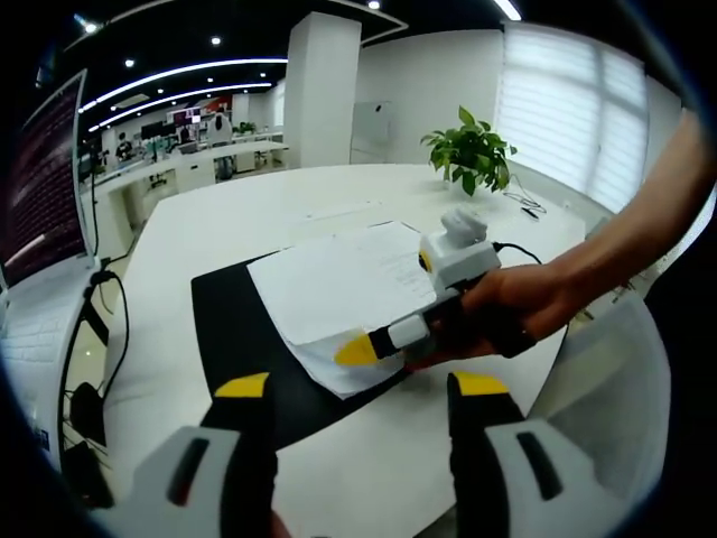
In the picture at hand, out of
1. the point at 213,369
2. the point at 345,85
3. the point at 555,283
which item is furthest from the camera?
the point at 345,85

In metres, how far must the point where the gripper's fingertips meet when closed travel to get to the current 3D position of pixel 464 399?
0.05

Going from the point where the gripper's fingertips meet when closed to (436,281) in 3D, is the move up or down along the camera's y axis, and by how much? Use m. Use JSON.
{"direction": "up", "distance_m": 0.046}

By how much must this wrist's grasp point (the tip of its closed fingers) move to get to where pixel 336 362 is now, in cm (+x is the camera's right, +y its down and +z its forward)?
(-2.8, 3.6, 11.0)

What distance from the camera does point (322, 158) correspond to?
2792 mm

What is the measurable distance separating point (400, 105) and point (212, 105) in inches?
243.43

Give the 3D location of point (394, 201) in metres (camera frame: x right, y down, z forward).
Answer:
(0.109, -0.219, 0.735)

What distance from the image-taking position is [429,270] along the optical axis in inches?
9.18

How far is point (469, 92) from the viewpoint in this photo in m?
1.90

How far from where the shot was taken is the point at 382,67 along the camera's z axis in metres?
2.57

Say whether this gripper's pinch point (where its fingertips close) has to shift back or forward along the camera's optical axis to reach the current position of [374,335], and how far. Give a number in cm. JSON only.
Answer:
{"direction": "forward", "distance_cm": 9.7}

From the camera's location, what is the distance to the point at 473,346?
0.20 meters

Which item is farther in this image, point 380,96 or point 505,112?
point 380,96

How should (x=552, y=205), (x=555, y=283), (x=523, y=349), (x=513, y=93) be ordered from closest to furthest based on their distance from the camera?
(x=555, y=283) → (x=523, y=349) → (x=552, y=205) → (x=513, y=93)

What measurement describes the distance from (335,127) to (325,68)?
0.82 meters

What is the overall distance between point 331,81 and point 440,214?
265.2 cm

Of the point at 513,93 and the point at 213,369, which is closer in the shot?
the point at 213,369

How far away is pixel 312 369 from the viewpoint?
24.1 centimetres

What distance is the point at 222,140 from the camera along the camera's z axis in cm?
329.7

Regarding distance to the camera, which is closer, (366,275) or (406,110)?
(366,275)

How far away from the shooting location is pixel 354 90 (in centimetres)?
242.6

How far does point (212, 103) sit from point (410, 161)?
6.62 meters

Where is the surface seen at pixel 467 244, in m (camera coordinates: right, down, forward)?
(0.101, -0.023, 0.207)

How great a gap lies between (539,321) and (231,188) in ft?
3.21

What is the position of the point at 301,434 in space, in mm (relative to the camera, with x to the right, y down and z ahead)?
(-57, 159, 181)

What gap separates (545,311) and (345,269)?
0.999 ft

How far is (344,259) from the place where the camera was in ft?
1.38
